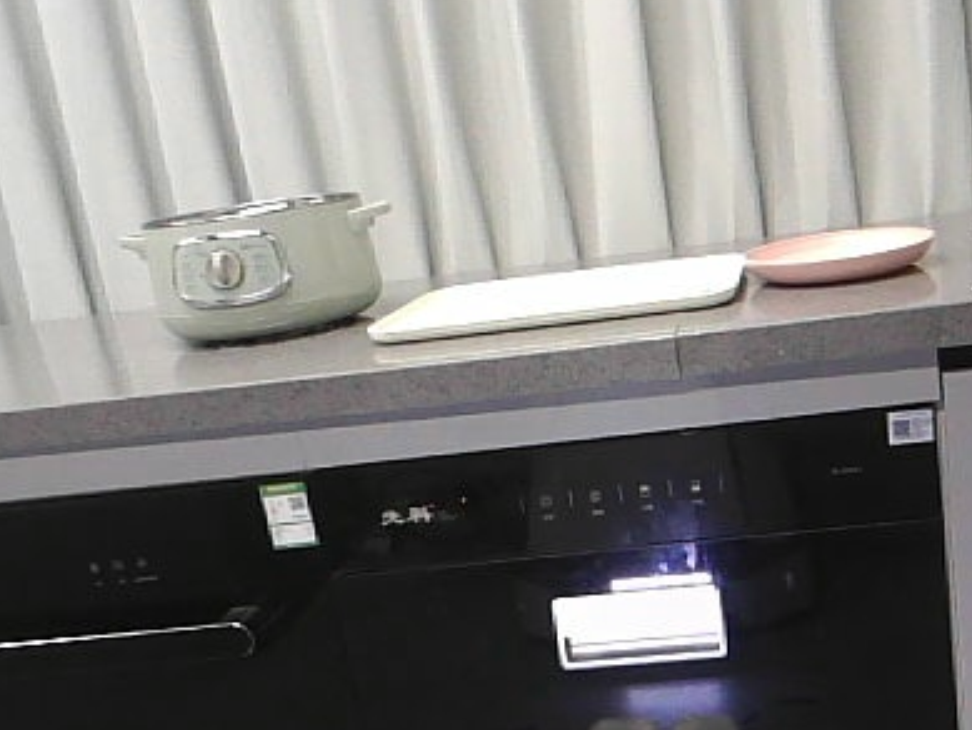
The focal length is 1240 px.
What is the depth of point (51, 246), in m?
1.793
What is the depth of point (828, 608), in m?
1.173
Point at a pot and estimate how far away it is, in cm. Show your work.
Position in the image: (271, 266)
Edges: (154, 283), (372, 252)
Apparent size = √((372 - 154)² + (283 - 252)²) = 220 px
Actual size ≈ 23.0 cm
Depth = focal length · actual size / apparent size = 1240 · 23.0 / 220 = 129.6 cm
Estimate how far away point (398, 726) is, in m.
1.255
